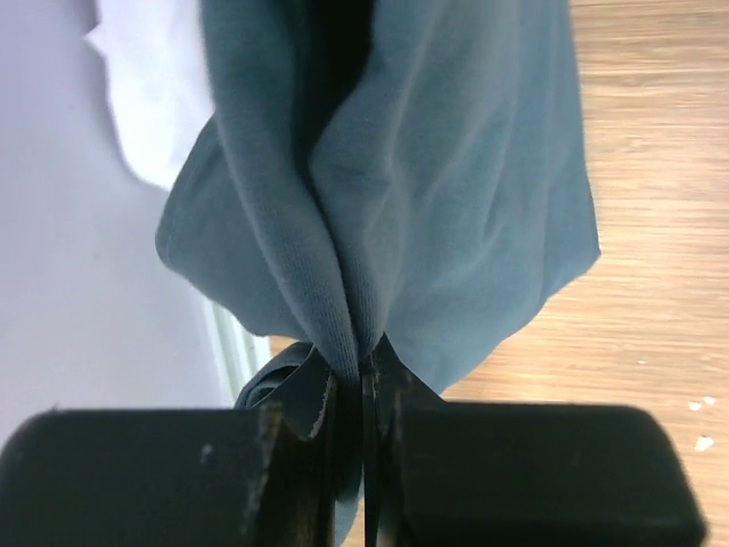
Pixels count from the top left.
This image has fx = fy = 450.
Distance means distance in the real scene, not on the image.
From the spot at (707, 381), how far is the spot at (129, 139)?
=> 43 centimeters
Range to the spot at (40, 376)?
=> 25 centimeters
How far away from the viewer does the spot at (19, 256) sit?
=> 23 centimeters
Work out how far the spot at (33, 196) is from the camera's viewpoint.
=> 23 centimeters
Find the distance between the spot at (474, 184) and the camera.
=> 20 centimeters
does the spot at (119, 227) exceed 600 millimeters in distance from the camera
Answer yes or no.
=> No
